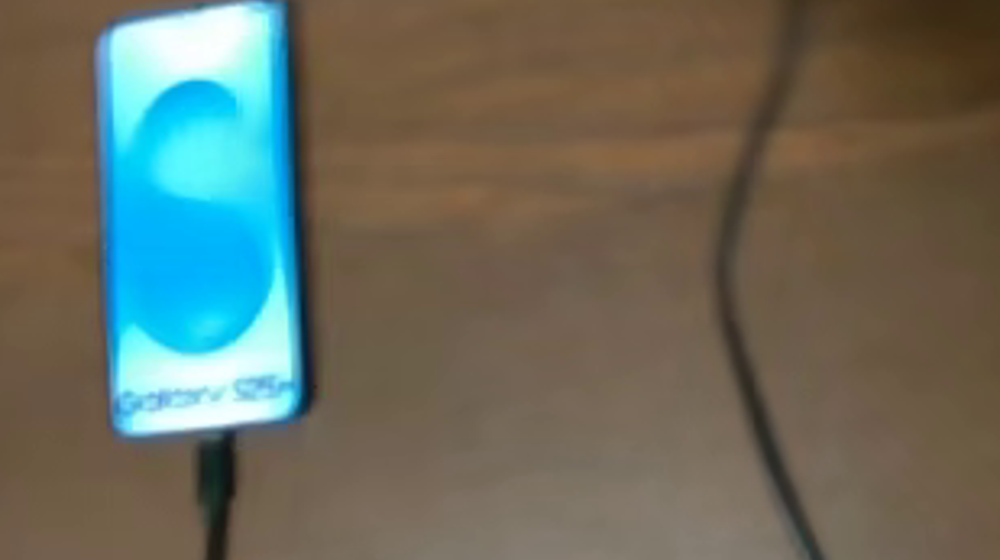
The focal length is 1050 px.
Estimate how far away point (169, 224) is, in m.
0.375
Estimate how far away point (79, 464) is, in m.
0.384
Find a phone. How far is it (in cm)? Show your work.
Pixel: (192, 66)
Opposite edges: (189, 9), (212, 429)
Span in pixels = √((212 - 189)² + (429 - 9)²) = 421 px
Real span ≈ 15.4 cm
Depth = focal length × real span / span in pixels = 1050 × 15.4 / 421 = 38.4 cm
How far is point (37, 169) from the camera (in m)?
0.401
